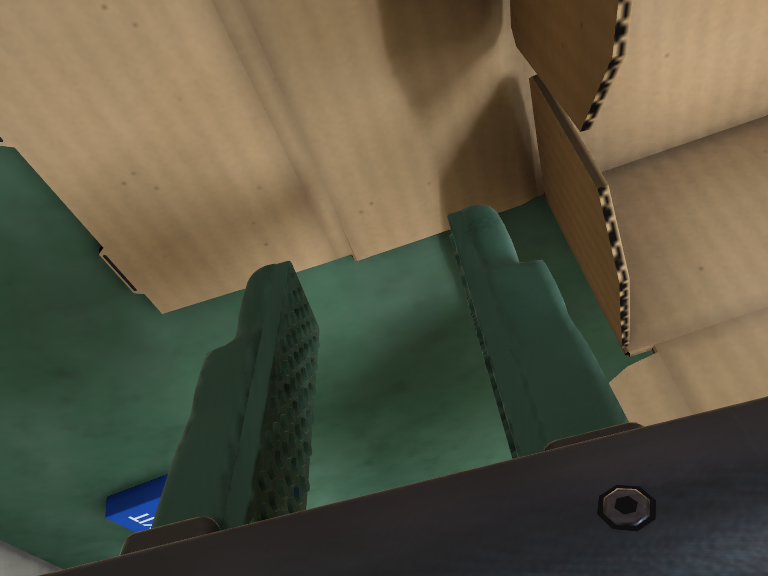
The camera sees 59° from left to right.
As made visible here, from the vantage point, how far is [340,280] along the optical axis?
0.873 ft

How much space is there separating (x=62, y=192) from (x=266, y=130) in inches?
2.56

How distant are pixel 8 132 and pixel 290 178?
81 mm

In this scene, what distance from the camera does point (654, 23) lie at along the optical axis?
0.204m

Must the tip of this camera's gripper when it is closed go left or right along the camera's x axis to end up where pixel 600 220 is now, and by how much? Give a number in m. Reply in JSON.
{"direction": "right", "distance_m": 0.058}

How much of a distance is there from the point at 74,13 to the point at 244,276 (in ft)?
0.348

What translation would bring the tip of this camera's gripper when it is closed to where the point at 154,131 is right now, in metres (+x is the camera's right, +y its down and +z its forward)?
(-0.066, -0.042, 0.043)

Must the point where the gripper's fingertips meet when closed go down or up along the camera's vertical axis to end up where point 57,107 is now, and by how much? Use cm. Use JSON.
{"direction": "up", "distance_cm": 4.6}

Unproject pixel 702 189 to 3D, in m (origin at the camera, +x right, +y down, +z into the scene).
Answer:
(0.110, -0.034, 0.232)

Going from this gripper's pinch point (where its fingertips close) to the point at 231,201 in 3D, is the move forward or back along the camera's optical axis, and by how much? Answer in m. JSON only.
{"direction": "forward", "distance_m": 0.068}

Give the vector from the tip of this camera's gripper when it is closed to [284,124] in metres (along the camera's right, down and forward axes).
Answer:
(-0.029, -0.046, 0.051)

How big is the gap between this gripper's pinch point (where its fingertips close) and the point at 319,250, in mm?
97

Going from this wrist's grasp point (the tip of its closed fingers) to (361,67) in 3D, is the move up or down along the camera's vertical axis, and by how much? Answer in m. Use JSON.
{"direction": "up", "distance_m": 0.060}

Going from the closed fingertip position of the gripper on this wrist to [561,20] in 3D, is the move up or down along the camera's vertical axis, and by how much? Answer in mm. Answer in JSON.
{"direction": "up", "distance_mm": 56}

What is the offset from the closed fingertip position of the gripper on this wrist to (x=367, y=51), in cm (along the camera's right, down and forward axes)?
(-0.4, -6.4, 3.8)

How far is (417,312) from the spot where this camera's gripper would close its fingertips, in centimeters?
14.1

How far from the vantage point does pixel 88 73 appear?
0.179 meters

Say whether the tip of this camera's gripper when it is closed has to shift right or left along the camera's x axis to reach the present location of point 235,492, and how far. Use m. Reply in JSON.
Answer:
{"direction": "left", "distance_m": 0.019}

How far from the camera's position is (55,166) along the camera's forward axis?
19.8cm

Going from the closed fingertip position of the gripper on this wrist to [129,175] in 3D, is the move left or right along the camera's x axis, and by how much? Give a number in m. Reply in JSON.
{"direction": "left", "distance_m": 0.077}
